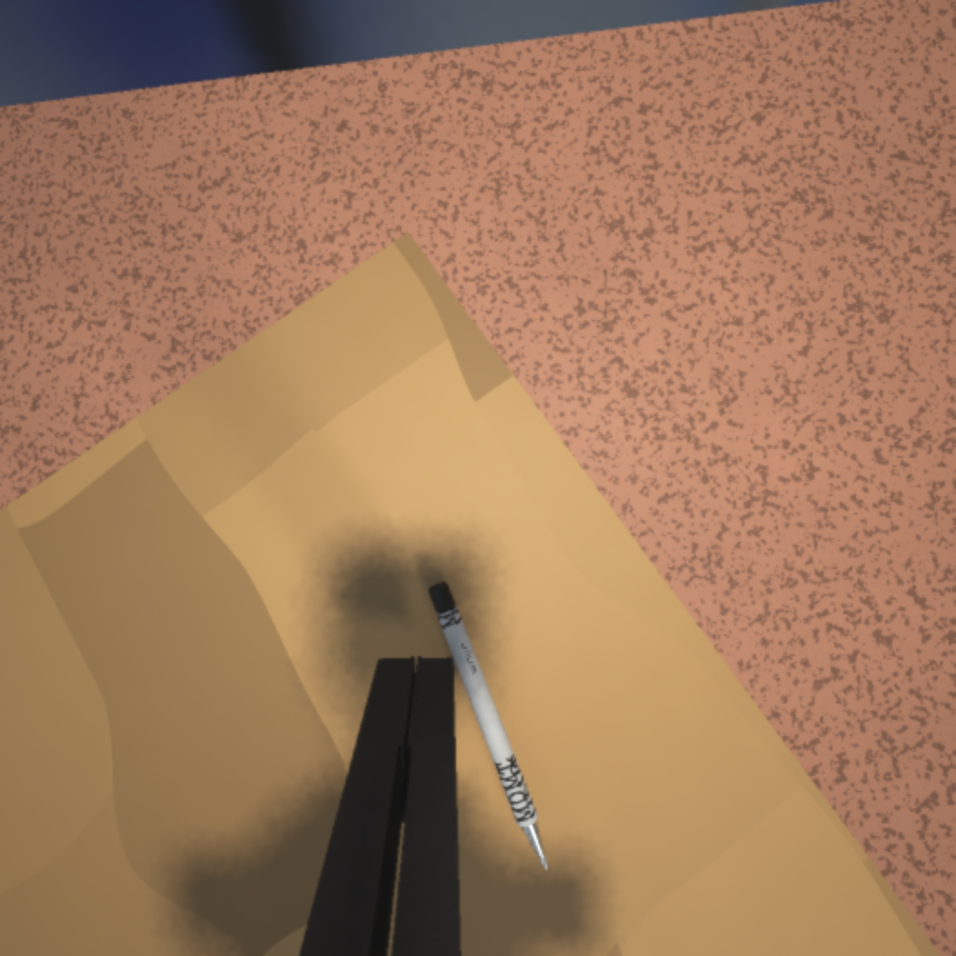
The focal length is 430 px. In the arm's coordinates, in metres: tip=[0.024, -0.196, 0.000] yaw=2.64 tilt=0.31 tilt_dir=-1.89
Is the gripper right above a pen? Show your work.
Pen: at (487, 717)
Going straight down, the gripper lands at: (424, 667)
Error right in the picture ~ 0.021 m
Error up in the picture ~ -0.013 m
Picture right, in the arm's axes = (cos(yaw), sin(yaw)) = (cos(2.64), sin(2.64)) = (-0.877, 0.481)
Picture up, in the arm's axes = (-sin(yaw), cos(yaw)) = (-0.481, -0.877)
Move = error right * picture right + error up * picture up = 0.021 * (-0.877, 0.481) + (-0.013) * (-0.481, -0.877) = (-0.012, 0.022) m
New position = tip + move = (0.024, -0.196) + (-0.012, 0.022) = (0.012, -0.174) m
Distance to move = sqrt((-0.012)**2 + 0.022**2) = 0.025 m
Lined up (within 0.02 m)? 0.025 >= 0.02, so no
